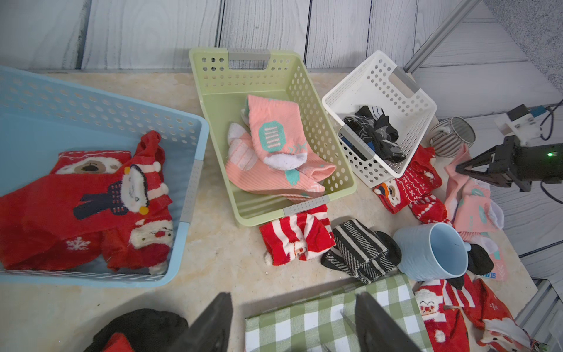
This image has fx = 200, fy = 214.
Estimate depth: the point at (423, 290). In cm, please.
38.3 cm
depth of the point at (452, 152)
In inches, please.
20.6 in
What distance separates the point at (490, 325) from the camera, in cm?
39.2 cm
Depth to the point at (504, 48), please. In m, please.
0.513 m
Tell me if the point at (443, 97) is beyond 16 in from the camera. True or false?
true
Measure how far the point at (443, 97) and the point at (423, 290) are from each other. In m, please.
0.586 m
